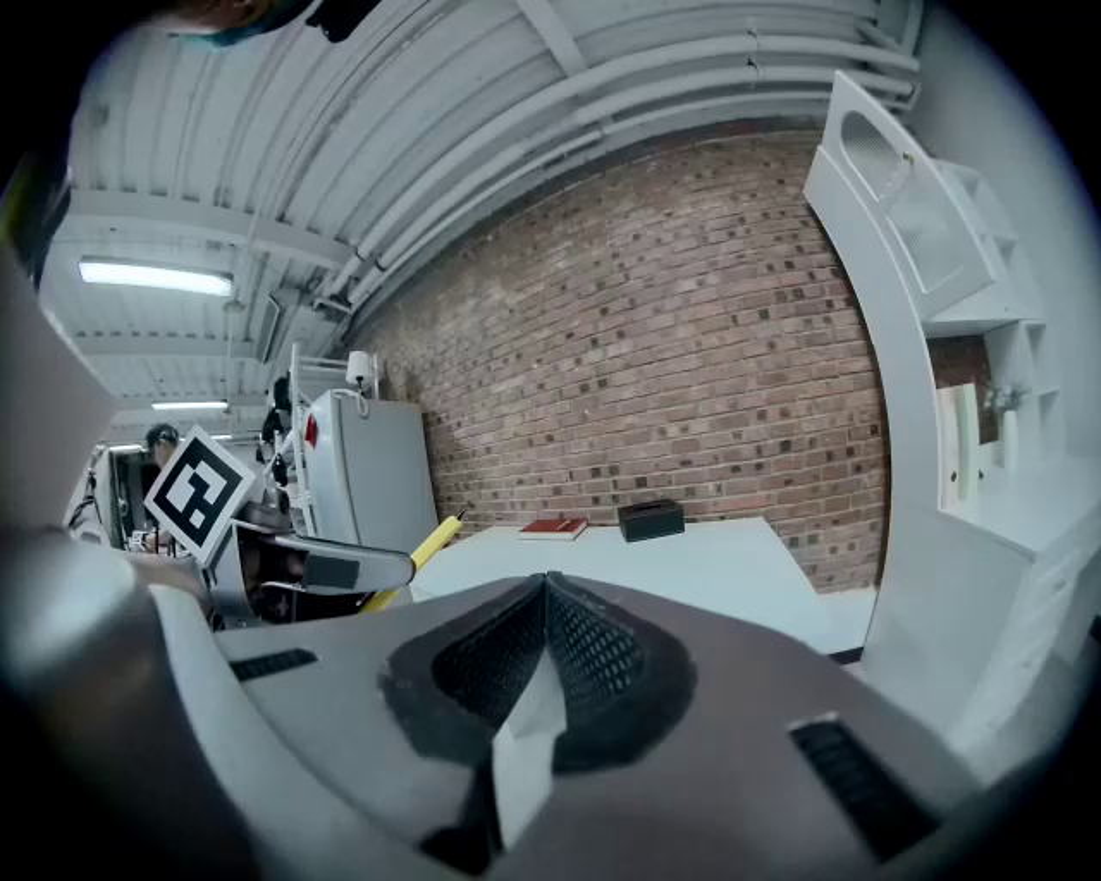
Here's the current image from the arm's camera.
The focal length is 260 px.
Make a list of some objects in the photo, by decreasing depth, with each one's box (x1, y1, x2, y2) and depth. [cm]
1. white refrigerator: [303, 391, 439, 554], 107.9 cm
2. red book: [520, 518, 588, 540], 96.8 cm
3. black box: [618, 499, 685, 542], 78.5 cm

